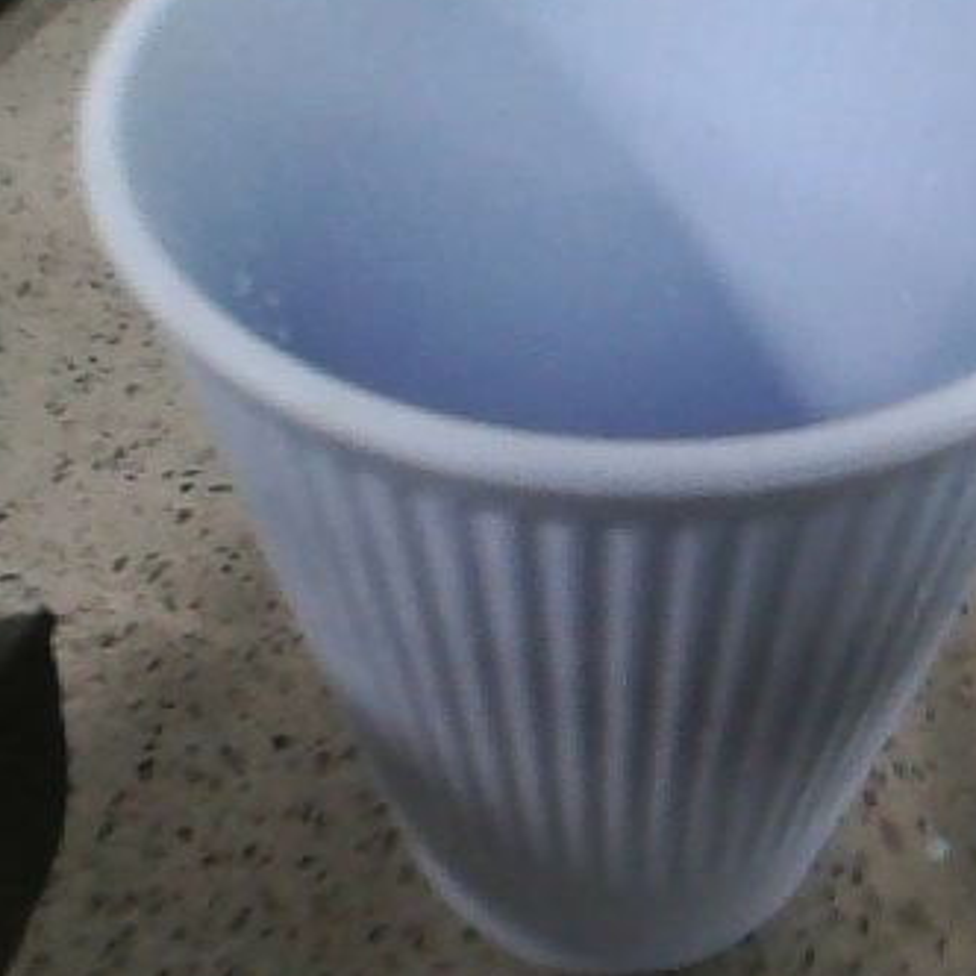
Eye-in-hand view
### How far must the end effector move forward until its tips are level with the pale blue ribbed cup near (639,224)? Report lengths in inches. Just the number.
2.4

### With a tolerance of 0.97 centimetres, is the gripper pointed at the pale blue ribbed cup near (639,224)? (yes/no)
no

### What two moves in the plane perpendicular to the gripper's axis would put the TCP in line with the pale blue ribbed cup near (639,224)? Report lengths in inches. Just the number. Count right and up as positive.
0.1, 0.9

